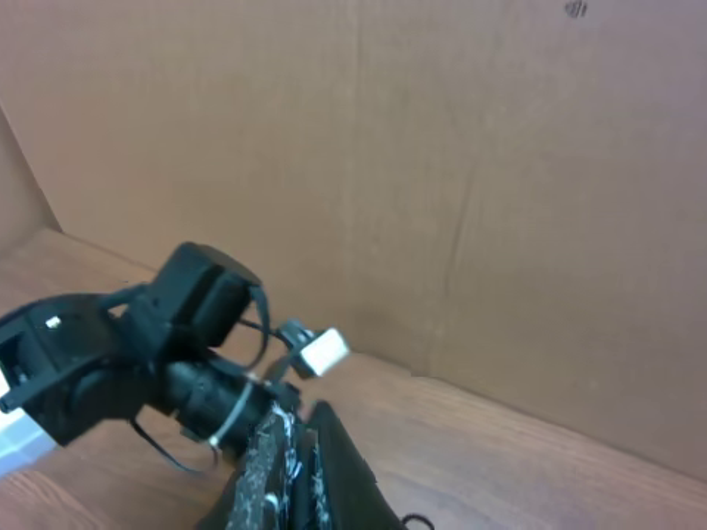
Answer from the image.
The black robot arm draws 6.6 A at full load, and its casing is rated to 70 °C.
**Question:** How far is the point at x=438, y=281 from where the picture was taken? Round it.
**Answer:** approx. 61 cm

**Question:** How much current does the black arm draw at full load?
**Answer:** It draws 6.6 A at full load.

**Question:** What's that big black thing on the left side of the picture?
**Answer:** It's a robot arm.

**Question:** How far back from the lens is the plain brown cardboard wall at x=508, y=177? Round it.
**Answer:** approx. 48 cm

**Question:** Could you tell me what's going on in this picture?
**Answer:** A black robot arm with cables reaches in from the left over a wood-grain surface, with a plain brown cardboard wall behind it and dark gripper fingers at the bottom edge.

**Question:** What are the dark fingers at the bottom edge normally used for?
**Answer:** Gripping and holding objects.

